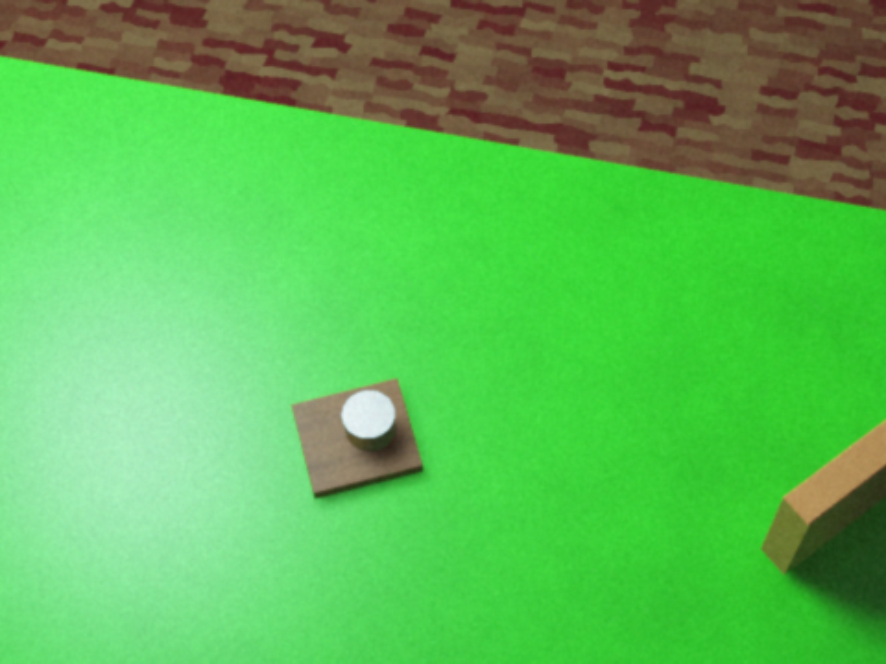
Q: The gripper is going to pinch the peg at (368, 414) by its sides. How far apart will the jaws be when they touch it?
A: 3 centimetres
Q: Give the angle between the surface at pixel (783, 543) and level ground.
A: 90°
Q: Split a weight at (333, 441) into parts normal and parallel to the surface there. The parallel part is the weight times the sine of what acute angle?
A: 0°
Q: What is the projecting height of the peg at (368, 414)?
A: 2 centimetres
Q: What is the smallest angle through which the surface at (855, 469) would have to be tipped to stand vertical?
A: 90°
